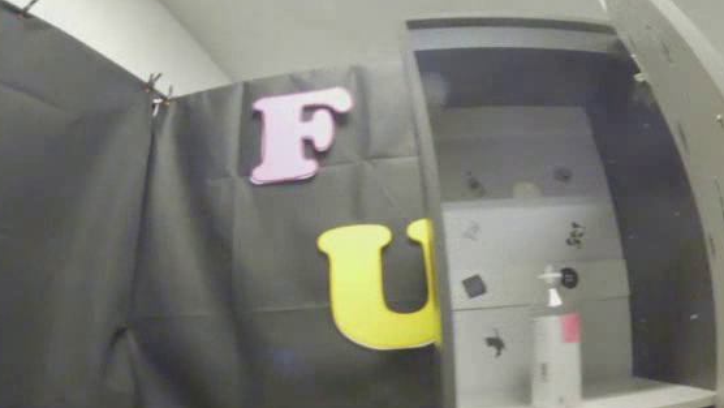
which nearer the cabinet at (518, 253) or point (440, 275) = point (440, 275)
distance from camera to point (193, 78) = 2407 mm
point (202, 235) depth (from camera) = 1062 mm
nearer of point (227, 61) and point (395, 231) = point (395, 231)
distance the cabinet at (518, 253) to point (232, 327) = 690 mm
